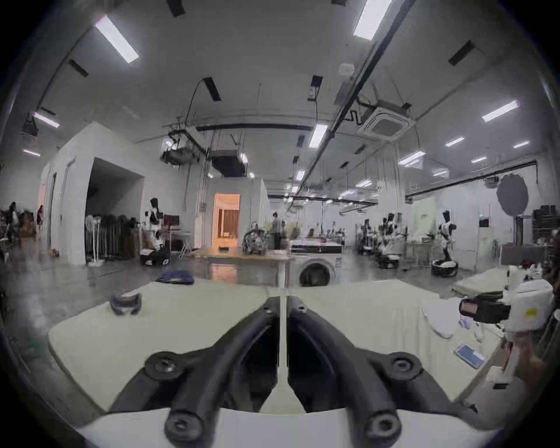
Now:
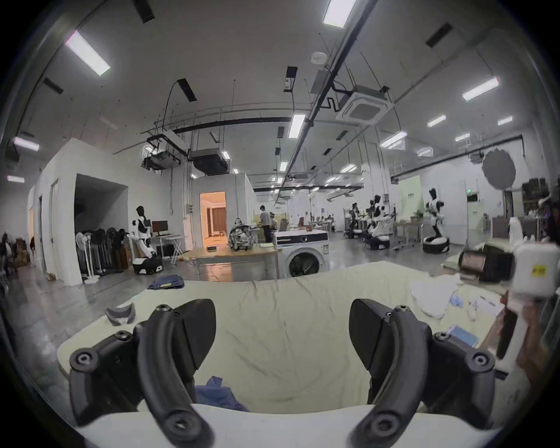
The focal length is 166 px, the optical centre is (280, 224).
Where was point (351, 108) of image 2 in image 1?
[374, 123]
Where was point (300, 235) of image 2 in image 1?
[315, 246]
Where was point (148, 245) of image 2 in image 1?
[157, 237]
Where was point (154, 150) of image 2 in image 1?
[174, 145]
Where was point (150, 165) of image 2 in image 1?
[169, 159]
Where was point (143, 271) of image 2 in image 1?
[149, 262]
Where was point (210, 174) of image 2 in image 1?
[227, 175]
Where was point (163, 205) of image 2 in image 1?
[177, 200]
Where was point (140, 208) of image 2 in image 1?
[154, 200]
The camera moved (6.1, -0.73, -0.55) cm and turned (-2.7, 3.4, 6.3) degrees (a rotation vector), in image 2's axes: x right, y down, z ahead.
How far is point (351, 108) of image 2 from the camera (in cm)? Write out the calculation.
In image 1: (374, 123)
Lens distortion: too large to triangulate
Depth: about 276.5 cm
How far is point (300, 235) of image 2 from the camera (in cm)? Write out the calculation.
In image 1: (315, 246)
Lens distortion: small
Corrected for the turn = (315, 246) rotated by (2.7, -3.4, -6.3) degrees = (306, 235)
Shift in x = 306 - 300 = 6 px, too small to triangulate
Depth: about 177.1 cm
